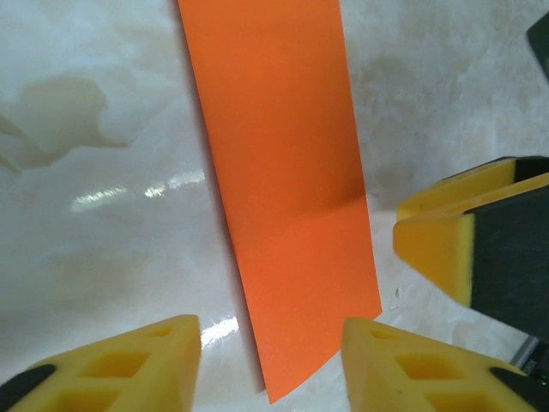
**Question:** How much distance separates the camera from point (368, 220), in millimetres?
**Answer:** 204mm

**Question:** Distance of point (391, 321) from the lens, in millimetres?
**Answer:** 218mm

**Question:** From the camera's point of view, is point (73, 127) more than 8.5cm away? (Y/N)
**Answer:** Y

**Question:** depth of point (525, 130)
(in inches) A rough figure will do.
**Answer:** 14in

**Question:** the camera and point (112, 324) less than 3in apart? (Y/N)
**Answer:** N

